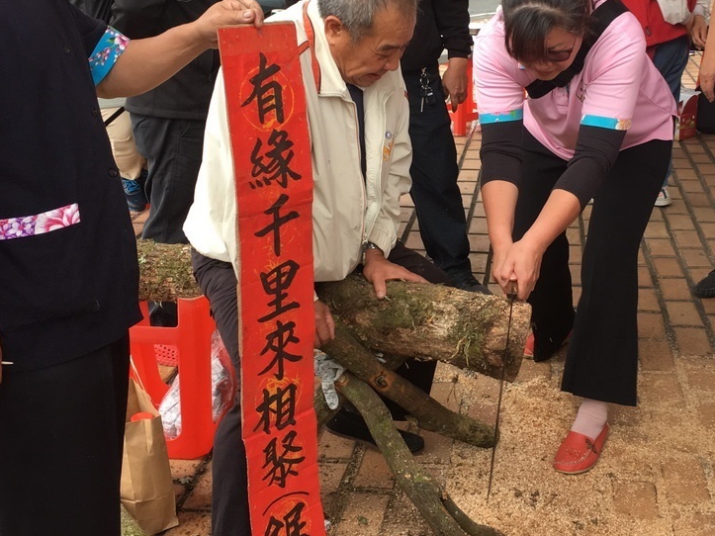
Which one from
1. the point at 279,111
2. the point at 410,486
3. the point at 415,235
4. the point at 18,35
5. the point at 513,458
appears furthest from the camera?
the point at 415,235

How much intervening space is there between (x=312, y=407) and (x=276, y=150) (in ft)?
2.31

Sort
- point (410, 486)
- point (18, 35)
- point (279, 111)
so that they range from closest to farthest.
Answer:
point (18, 35)
point (279, 111)
point (410, 486)

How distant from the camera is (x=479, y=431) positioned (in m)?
3.07

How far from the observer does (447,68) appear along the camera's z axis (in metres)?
4.18

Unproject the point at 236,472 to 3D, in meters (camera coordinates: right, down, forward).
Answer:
(-0.30, 0.52, 2.37)

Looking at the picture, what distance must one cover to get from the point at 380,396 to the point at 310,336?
2.54 feet

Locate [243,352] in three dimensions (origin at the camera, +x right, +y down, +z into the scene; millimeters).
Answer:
(-268, 200, 2186)

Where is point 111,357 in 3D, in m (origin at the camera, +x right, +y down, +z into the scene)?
(-0.53, 0.19, 2.02)

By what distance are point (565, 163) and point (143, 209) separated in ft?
9.76

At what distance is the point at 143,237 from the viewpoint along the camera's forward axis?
3.61 m

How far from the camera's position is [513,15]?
2476mm

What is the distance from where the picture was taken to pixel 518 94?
2.82 m

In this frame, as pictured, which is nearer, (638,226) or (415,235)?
(638,226)

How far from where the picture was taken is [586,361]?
301 cm

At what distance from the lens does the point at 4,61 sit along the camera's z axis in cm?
168

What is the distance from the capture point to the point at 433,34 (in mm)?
3963

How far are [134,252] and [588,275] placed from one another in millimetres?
1567

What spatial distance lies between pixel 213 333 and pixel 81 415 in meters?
1.08

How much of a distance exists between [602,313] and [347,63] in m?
1.26

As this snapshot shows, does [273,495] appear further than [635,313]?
No

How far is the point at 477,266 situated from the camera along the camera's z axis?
14.8ft

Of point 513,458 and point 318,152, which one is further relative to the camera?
point 513,458
